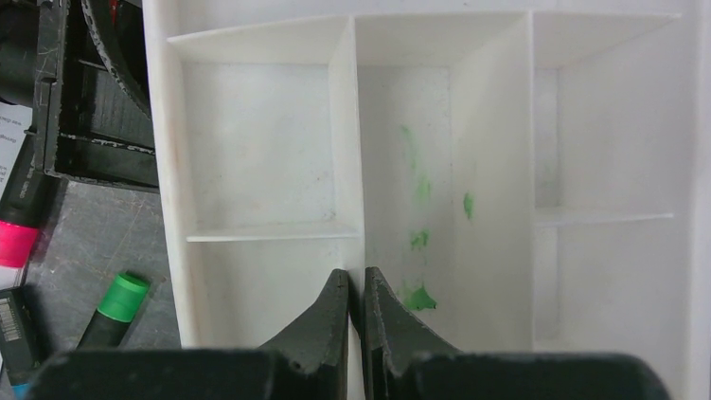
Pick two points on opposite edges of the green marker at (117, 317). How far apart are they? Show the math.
True size: about 2.7 cm
Edge pixels: (98, 307), (130, 324)
Size in the image = sqrt((130 - 98)^2 + (324 - 307)^2) = 36 px
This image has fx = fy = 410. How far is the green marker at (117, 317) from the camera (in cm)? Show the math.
Distance = focal length * true size / size in the image = 410 * 2.7 / 36 = 30.8 cm
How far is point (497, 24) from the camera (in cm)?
13.9
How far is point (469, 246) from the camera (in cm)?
18.1
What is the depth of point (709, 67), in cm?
13.8
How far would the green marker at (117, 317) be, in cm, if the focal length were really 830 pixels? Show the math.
Distance = focal length * true size / size in the image = 830 * 2.7 / 36 = 62.2 cm
